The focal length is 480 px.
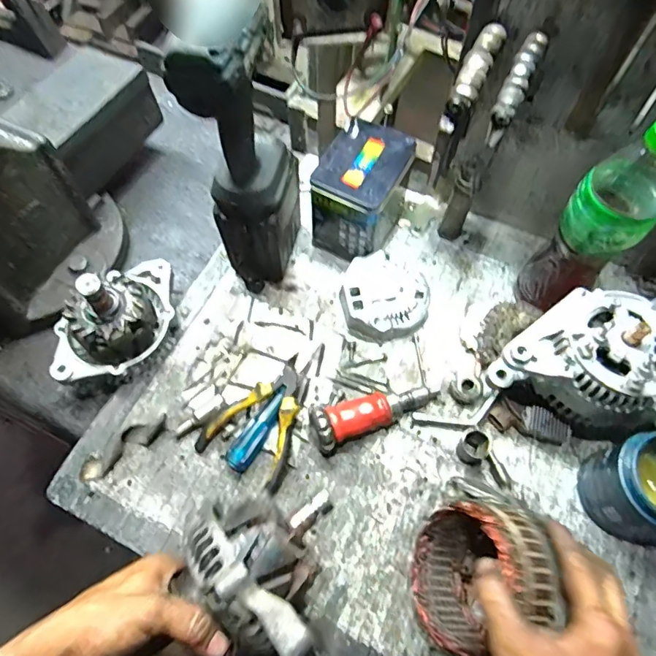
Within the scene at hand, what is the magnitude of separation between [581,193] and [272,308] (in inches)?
14.54

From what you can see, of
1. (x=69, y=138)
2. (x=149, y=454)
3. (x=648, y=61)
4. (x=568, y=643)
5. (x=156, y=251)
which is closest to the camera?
(x=568, y=643)

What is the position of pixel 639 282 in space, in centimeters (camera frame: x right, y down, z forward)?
(41.8, -6.1, 64.4)

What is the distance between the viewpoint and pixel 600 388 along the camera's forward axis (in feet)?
1.485

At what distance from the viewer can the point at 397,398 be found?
54.1 centimetres

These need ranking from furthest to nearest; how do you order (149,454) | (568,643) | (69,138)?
(69,138), (149,454), (568,643)

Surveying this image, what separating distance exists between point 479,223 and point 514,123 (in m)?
0.162

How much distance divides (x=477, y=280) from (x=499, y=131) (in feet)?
0.812

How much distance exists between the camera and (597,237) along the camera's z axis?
466 mm

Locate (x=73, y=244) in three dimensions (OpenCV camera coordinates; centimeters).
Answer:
(-34.4, -11.3, 64.9)

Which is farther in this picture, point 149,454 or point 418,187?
point 418,187

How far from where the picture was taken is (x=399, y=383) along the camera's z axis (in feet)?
1.905

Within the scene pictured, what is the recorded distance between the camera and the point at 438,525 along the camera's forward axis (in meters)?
0.436

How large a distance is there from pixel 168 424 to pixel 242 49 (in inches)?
15.27

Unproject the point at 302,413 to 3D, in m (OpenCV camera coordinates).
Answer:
(-0.030, 0.098, 0.553)

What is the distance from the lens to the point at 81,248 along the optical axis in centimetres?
65.8

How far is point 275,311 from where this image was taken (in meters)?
0.619

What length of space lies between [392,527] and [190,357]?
0.306 meters

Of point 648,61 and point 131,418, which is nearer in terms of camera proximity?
point 648,61

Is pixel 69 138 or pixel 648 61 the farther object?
pixel 69 138

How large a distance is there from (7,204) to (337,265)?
391 millimetres

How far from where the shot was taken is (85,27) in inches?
45.89

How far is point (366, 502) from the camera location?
51.9 cm
